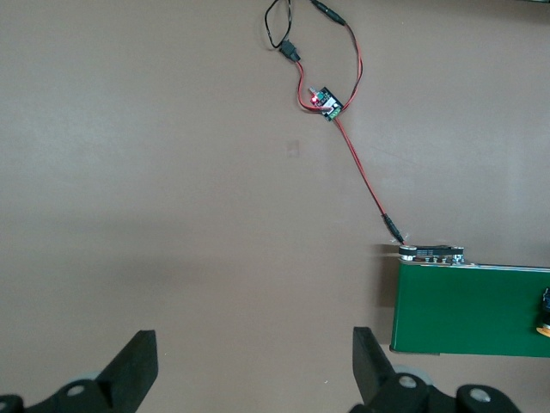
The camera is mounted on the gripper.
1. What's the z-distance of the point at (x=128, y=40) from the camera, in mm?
About 553 mm.
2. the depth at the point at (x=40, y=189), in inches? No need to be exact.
About 22 in.
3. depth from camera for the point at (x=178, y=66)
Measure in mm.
About 560 mm.
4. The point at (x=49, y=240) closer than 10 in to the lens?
No.
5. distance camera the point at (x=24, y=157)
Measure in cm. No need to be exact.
About 56 cm.
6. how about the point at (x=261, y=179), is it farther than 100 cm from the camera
No.
